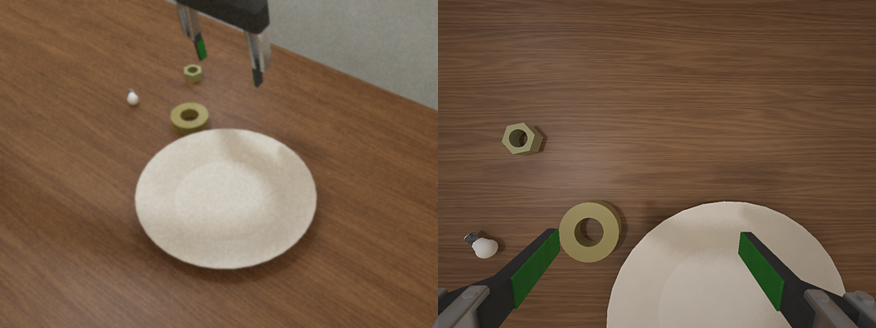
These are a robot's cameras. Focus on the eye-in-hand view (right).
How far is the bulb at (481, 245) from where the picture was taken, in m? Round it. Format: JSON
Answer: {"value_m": 0.22}
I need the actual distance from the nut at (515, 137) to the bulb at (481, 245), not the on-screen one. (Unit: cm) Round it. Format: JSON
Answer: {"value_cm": 12}
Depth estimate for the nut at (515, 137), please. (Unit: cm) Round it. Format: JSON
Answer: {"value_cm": 23}
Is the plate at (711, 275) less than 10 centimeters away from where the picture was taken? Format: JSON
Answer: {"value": false}
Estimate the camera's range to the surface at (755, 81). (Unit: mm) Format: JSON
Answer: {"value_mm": 248}
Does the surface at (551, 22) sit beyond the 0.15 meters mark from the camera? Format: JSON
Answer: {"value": true}
